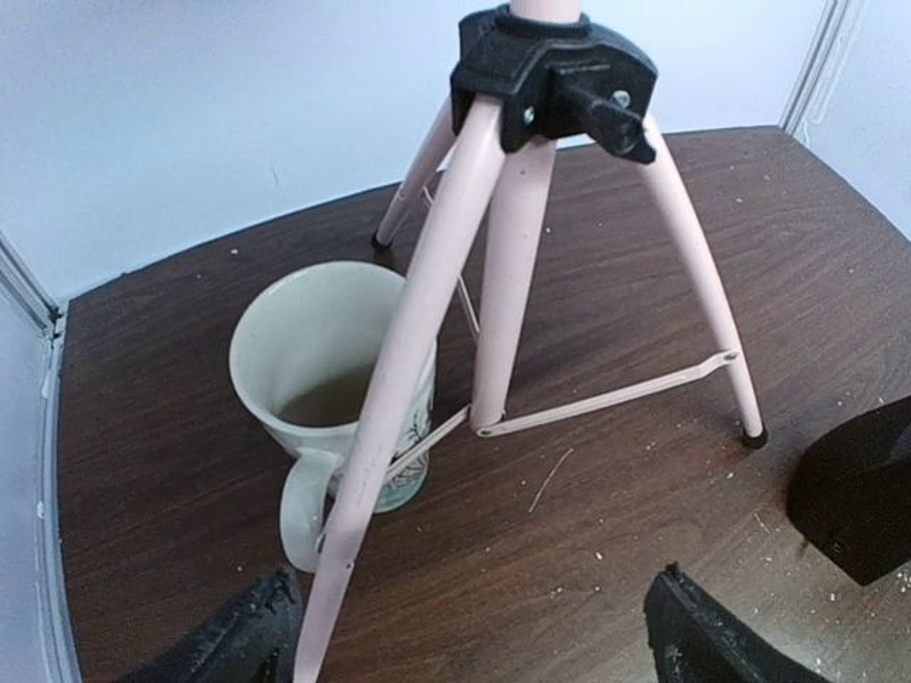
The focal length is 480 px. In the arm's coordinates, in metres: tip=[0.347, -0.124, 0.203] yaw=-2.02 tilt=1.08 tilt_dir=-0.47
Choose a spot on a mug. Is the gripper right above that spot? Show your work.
Mug: at (308, 337)
Where the gripper would land: (464, 641)
Error right in the image: about -0.086 m
Error up in the image: about 0.139 m
Image right, in the arm's axes = (cos(yaw), sin(yaw)) = (cos(-2.02), sin(-2.02)) = (-0.434, -0.901)
Image up, in the arm's axes = (-sin(yaw), cos(yaw)) = (0.901, -0.434)
Move = error right * image right + error up * image up = -0.086 * (-0.434, -0.901) + 0.139 * (0.901, -0.434) = (0.163, 0.017) m
New position = tip + move = (0.347, -0.124) + (0.163, 0.017) = (0.510, -0.107) m
Distance to move = sqrt(0.163^2 + 0.017^2) = 0.164 m
Lined up (within 0.02 m)? 0.164 >= 0.02, so no
